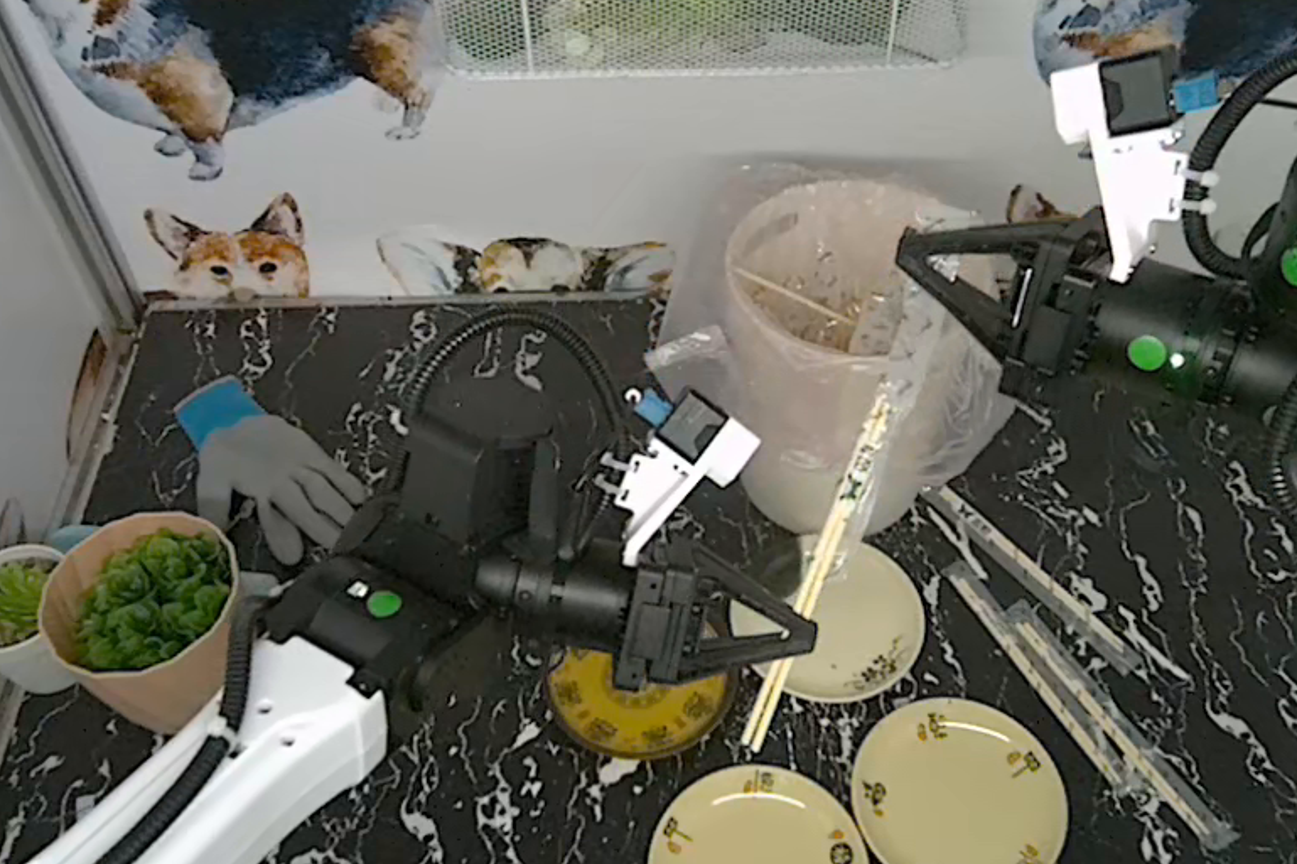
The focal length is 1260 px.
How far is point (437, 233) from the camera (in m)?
1.26
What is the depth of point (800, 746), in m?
0.94
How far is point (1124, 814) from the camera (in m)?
0.91
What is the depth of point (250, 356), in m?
1.20
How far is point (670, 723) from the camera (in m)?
0.95
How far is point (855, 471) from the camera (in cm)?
64.7
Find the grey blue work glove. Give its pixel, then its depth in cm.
(238, 451), 113.7 cm
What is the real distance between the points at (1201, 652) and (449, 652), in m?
0.67
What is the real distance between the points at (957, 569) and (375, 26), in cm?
66.6
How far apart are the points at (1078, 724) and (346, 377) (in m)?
0.71
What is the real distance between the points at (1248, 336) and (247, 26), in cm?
85.8
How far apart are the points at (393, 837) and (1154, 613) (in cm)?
61.6
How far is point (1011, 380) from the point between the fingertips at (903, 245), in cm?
9.4
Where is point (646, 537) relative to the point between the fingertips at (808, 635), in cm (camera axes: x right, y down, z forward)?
-8.4, -5.4, -3.0
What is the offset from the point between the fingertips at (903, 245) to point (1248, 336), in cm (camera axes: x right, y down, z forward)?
12.4, 4.8, -9.1
